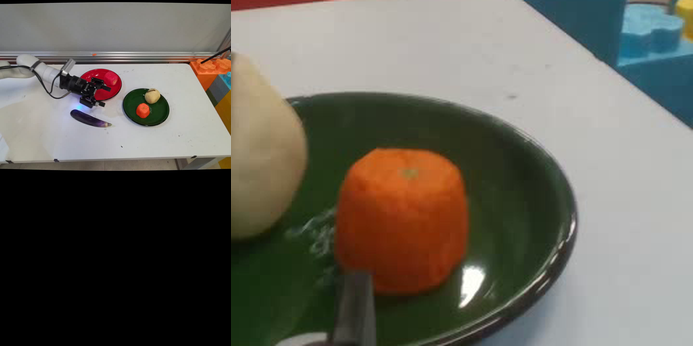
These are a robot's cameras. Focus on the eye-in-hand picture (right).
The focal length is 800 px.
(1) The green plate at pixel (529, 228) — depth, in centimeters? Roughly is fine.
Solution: Its depth is about 39 cm.
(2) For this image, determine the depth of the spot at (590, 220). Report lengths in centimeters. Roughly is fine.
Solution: It's about 43 cm away.
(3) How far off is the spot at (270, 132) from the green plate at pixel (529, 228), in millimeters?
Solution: It comes to 133 mm.
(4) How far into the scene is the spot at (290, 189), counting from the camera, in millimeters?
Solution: Looks like 389 mm.
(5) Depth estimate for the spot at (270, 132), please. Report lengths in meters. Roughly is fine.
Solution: Approximately 0.37 m.
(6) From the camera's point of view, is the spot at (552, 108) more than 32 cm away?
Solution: Yep
